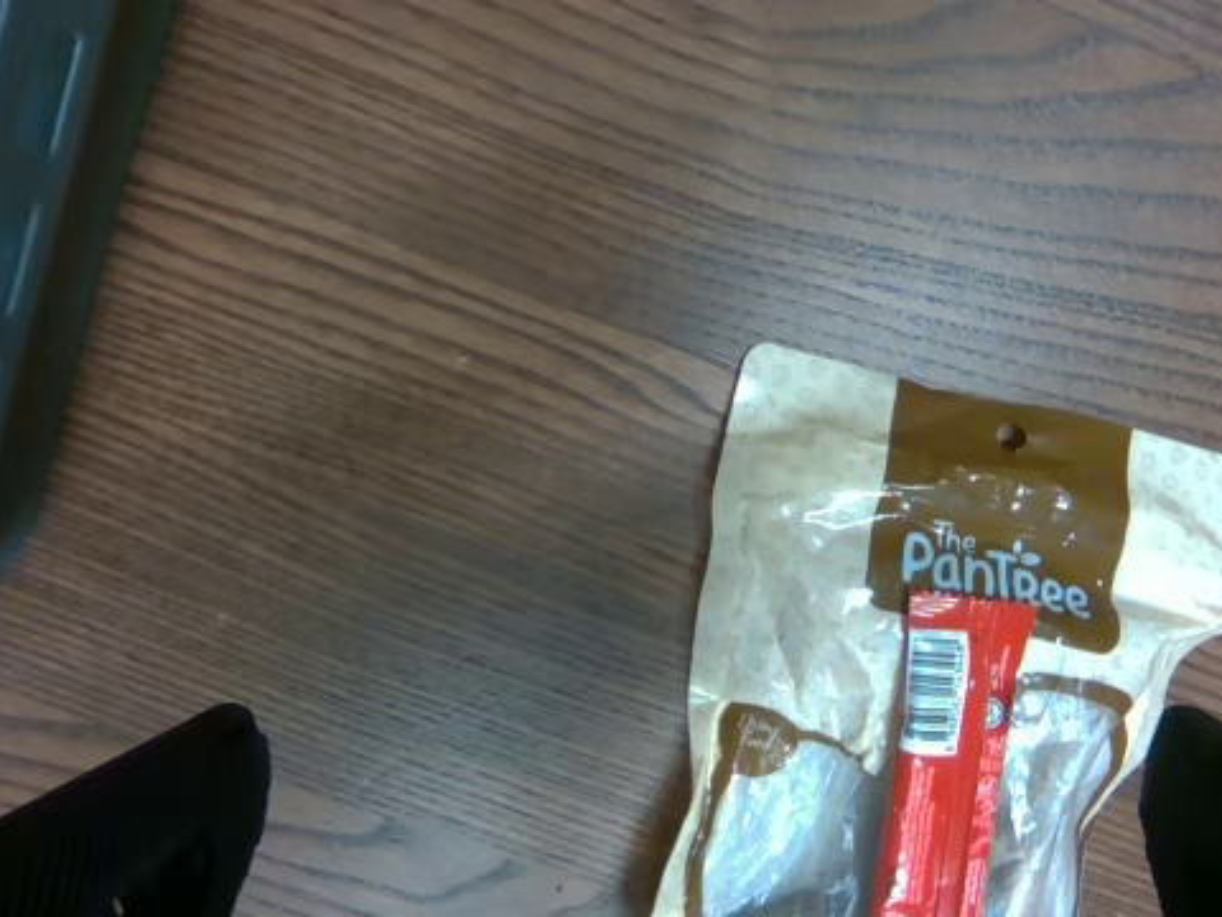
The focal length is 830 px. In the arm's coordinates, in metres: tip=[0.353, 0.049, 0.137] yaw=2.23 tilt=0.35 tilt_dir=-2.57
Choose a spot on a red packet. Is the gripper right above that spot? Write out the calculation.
Red packet: at (963, 632)
Where the gripper would land: (671, 522)
Offset right in the picture: about 0.075 m
Offset up in the picture: about -0.023 m
Picture right, in the arm's axes = (cos(yaw), sin(yaw)) = (cos(2.23), sin(2.23)) = (-0.612, 0.790)
Picture up, in the arm's axes = (-sin(yaw), cos(yaw)) = (-0.790, -0.612)
Move = offset right * picture right + offset up * picture up = 0.075 * (-0.612, 0.790) + (-0.023) * (-0.790, -0.612) = (-0.028, 0.073) m
Goal = tip + move = (0.353, 0.049) + (-0.028, 0.073) = (0.325, 0.122) m
Length of the move = sqrt((-0.028)^2 + 0.073^2) = 0.078 m
Lined up (within 0.02 m)? 0.078 >= 0.02, so no
